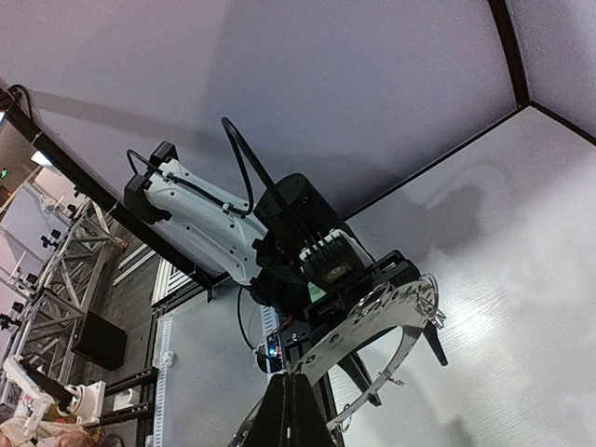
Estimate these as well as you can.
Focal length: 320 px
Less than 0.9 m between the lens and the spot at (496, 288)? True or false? True.
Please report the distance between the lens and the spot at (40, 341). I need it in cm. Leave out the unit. 299.3
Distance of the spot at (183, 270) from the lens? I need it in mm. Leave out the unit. 844
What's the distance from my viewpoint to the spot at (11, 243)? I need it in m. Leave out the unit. 3.081
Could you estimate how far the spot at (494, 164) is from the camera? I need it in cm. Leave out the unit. 58.1
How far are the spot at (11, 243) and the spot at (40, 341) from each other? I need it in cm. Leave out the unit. 133.0
